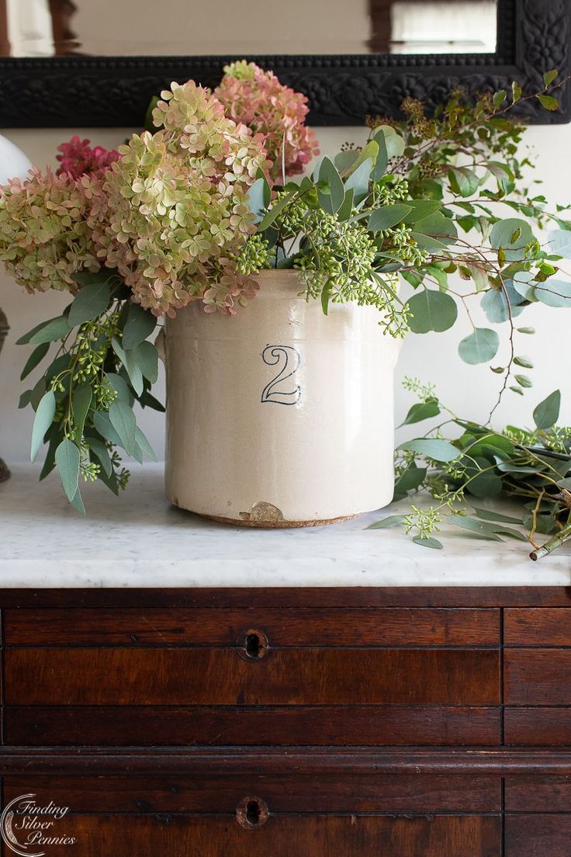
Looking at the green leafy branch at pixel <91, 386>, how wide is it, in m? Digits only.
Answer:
0.16
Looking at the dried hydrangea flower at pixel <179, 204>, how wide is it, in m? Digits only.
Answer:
0.17
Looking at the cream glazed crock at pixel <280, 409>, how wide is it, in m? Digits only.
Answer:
0.24
